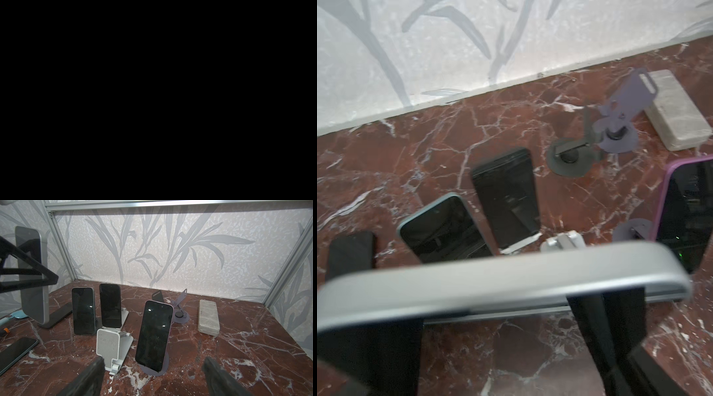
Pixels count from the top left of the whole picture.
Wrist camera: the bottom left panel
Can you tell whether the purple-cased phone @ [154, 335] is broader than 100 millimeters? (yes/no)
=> No.
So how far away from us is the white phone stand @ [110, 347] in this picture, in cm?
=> 27.7 centimeters.
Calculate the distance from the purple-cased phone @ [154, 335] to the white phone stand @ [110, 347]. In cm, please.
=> 11.8 centimeters.
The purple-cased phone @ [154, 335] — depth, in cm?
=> 25.6 centimeters.
